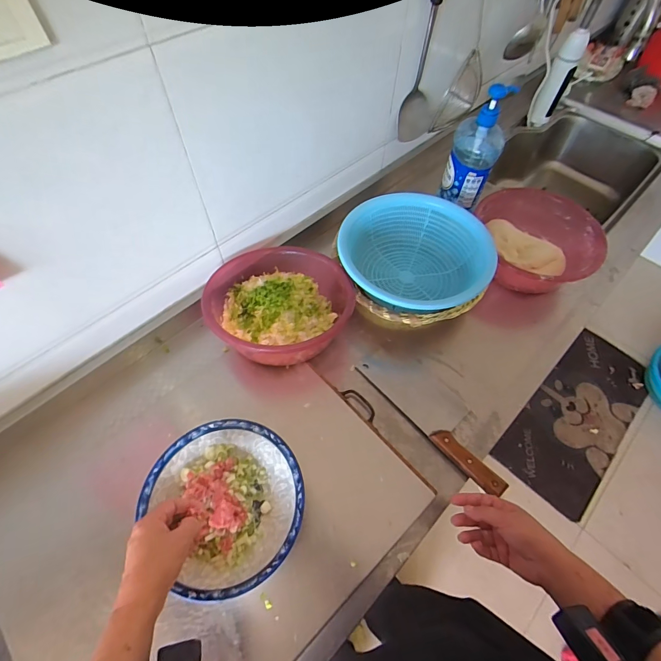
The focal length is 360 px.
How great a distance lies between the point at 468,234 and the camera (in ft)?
2.321

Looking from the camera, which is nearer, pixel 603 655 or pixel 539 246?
pixel 603 655

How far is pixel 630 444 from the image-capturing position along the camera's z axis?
131.9 centimetres

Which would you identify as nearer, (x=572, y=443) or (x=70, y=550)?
(x=70, y=550)

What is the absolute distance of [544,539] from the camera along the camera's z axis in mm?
397

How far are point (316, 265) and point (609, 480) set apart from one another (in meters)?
1.325

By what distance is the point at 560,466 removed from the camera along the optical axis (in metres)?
1.295

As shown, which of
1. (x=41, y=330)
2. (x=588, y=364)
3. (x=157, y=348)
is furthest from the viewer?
(x=588, y=364)

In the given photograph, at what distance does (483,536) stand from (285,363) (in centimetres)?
36.5

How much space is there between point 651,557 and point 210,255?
157.1cm

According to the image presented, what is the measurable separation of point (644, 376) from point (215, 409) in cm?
163.3

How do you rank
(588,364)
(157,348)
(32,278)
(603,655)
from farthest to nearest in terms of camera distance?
(588,364) > (157,348) > (32,278) > (603,655)

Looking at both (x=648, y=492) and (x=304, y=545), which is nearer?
(x=304, y=545)

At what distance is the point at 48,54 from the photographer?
32.9cm

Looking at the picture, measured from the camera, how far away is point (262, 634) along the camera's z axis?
0.436m

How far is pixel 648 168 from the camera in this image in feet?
3.488

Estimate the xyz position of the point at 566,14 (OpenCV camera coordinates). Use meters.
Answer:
(0.594, -0.798, 0.916)

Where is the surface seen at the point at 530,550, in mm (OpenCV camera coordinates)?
(220, 241, 399)

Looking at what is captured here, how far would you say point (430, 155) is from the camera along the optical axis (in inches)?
38.16

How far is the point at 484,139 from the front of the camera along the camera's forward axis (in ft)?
2.358

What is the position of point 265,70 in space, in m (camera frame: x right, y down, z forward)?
(-0.099, -0.399, 0.558)

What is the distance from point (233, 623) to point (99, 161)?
1.878 feet

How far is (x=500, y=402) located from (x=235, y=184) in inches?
22.80
